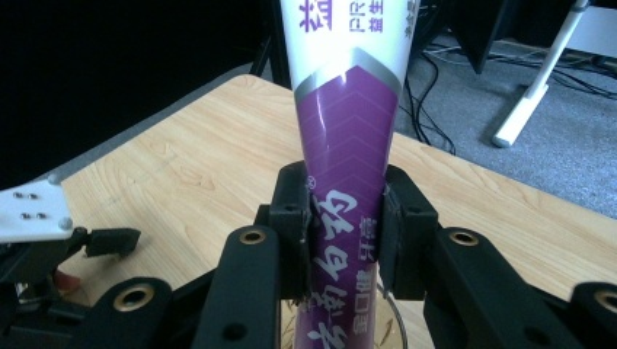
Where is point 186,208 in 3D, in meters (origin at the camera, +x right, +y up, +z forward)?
(-0.128, -0.037, 0.335)

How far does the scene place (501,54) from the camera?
1642 mm

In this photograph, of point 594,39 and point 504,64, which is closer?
point 594,39

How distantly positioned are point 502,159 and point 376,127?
129.7 centimetres

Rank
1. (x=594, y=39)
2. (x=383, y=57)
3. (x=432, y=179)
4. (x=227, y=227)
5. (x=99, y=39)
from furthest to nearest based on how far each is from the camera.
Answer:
1. (x=594, y=39)
2. (x=99, y=39)
3. (x=432, y=179)
4. (x=227, y=227)
5. (x=383, y=57)

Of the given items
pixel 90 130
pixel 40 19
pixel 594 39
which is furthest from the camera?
pixel 594 39

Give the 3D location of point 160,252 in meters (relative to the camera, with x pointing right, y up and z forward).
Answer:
(-0.141, -0.075, 0.301)

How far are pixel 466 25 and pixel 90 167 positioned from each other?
159.7 cm

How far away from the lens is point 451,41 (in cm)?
178.7

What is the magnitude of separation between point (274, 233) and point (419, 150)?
333mm

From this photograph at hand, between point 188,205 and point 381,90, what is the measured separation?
0.30 metres

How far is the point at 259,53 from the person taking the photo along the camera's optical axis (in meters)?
1.37

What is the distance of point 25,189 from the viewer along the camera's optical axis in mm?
191

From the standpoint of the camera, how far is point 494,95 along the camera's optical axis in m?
1.44

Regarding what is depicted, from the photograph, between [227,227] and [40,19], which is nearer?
[227,227]

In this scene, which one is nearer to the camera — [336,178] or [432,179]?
[336,178]

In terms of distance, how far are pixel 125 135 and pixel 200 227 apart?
3.731 ft

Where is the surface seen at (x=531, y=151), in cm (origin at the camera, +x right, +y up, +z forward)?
(84.2, 8.4, 118.1)

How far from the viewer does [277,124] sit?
42.2cm

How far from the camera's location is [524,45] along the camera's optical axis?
167.4cm

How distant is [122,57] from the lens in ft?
3.43

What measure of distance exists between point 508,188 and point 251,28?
131.7cm

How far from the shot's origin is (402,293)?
0.262 feet
